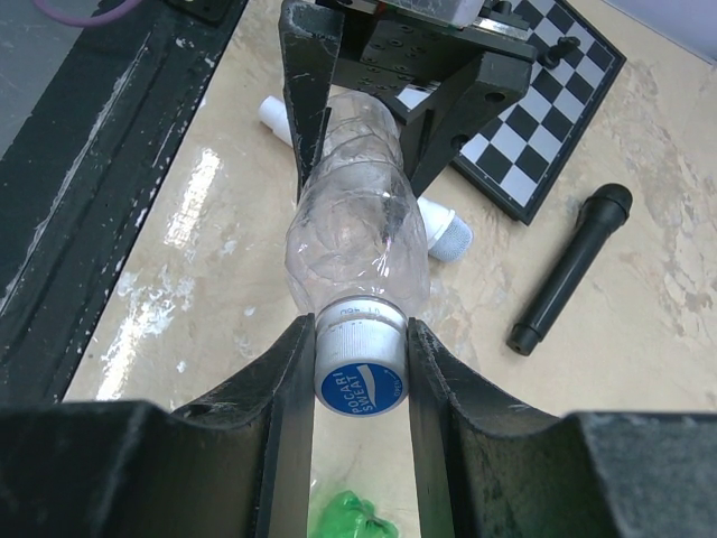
Question: Does reaching the white cap at pixel 362,372 with the camera take a longer move than reaching the white microphone at pixel 449,235?
Answer: no

Question: Scanning the photo from top to bottom, do you reach the white microphone at pixel 449,235 before the white cap at pixel 362,372?
Answer: yes

Question: If you crop this photo a little at a time from the top edge, which of the white microphone at pixel 449,235 or the white cap at pixel 362,372 gets cut off first?
Answer: the white microphone

